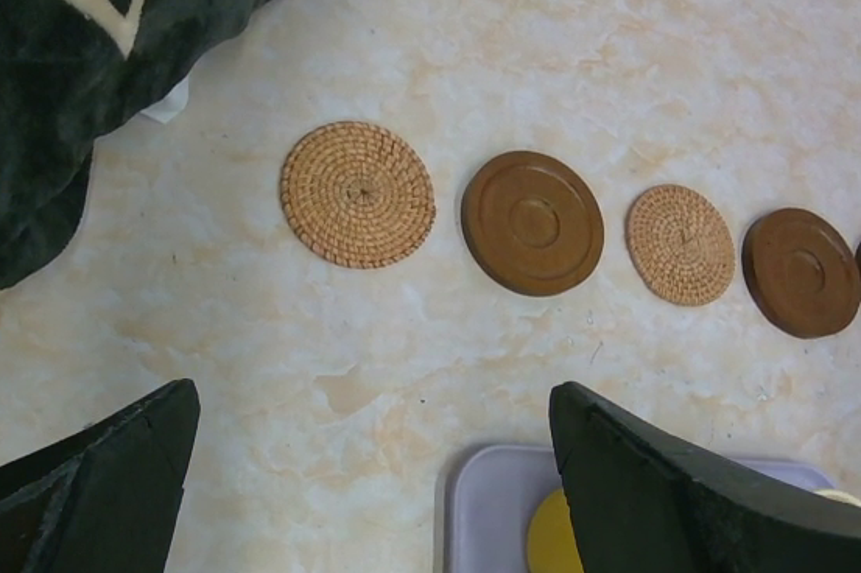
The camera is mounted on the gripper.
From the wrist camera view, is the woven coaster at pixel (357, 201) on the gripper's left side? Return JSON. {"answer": true}
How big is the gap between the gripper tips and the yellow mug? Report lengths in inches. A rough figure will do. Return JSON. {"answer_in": 10}
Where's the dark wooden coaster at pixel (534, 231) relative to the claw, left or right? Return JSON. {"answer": "right"}
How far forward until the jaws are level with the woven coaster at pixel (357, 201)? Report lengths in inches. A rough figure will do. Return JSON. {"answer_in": 10}
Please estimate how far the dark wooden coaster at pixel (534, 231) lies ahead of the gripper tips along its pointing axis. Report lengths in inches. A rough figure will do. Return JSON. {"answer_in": 10}
